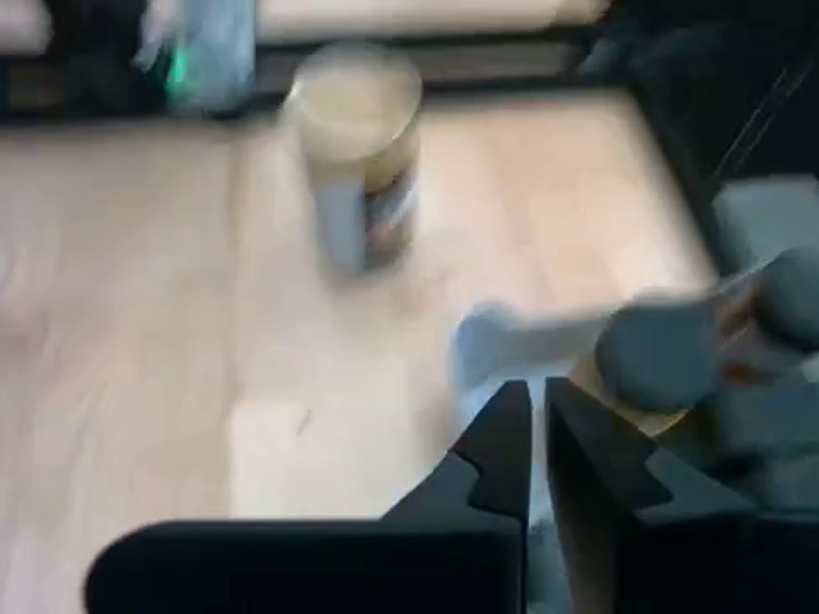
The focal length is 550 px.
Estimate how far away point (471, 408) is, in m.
0.305
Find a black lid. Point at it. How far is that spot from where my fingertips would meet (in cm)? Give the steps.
Where the fingertips would meet: at (532, 403), depth ≈ 10.9 cm
Black lid: at (657, 360), depth ≈ 21.2 cm
Ahead = object depth - fingertip depth = 21.2 - 10.9 = 10.3 cm
Right of the fingertips ≈ 5.8 cm
Down from the fingertips ≈ 0.1 cm
Total distance = √(ahead² + right² + down²) = √(10.3² + 5.8² + 0.1²) = 11.8 cm
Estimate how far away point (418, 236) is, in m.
0.360
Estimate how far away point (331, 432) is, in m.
0.291
